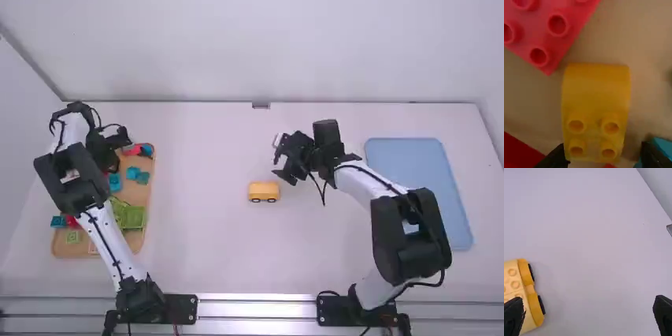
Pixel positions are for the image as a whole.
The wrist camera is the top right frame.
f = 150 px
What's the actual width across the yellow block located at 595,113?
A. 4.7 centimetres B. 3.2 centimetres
B

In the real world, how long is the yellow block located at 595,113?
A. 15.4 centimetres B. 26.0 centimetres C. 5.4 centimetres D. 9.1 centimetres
C

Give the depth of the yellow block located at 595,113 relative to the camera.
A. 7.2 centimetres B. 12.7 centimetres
A

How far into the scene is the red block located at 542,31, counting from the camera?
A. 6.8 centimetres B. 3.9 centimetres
A

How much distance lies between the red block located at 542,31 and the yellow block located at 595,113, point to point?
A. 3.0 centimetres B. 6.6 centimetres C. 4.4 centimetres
C

